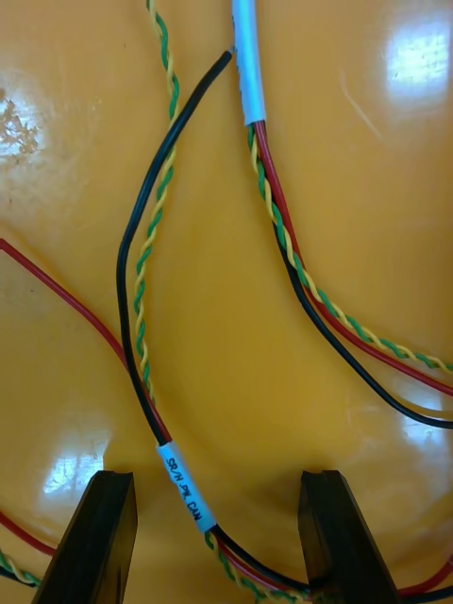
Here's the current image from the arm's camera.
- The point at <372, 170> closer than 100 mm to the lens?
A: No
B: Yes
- B
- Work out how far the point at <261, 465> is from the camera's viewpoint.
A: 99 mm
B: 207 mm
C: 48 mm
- A
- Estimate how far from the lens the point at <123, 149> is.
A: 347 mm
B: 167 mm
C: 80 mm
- C
